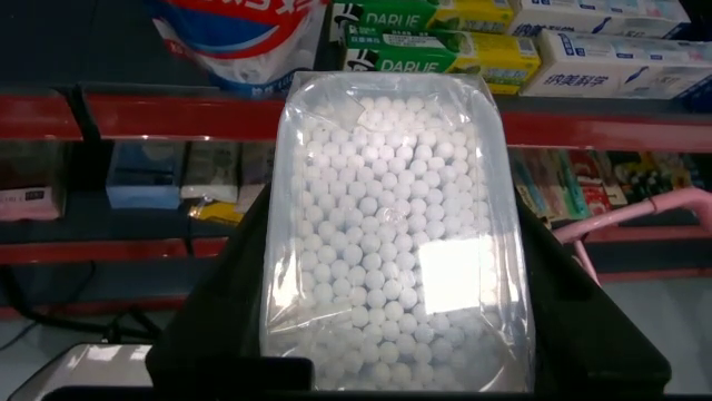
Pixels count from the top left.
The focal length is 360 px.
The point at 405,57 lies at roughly 32.4 centimeters from the camera.
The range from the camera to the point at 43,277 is 95.4 centimeters.
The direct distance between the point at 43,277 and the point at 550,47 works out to 120.9 centimeters.
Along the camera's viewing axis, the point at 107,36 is 32.9 centimeters out.
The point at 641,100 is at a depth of 42.2 centimeters.
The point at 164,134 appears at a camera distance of 33.3 centimeters.
